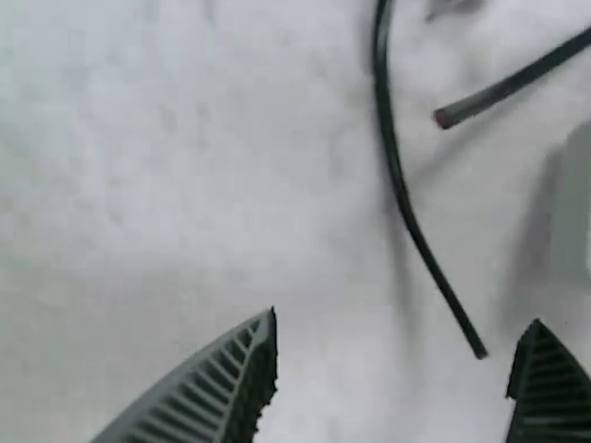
Let me know the depth of point <522, 414>. In inches, please. Answer in JSON.
Answer:
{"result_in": 3.7}
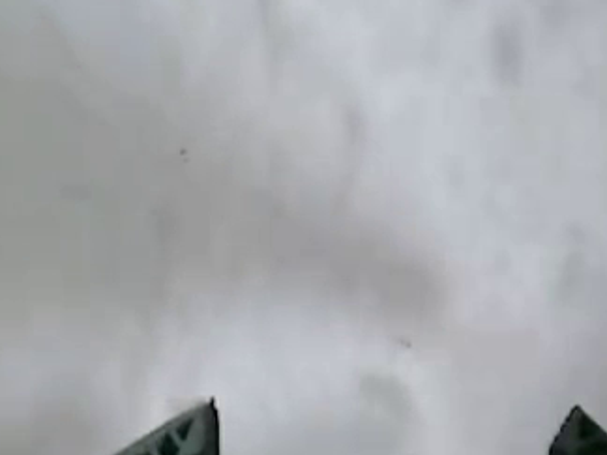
Let me know the depth of point <12, 38>. In inches, please. Answer in JSON.
Answer:
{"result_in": 5.5}
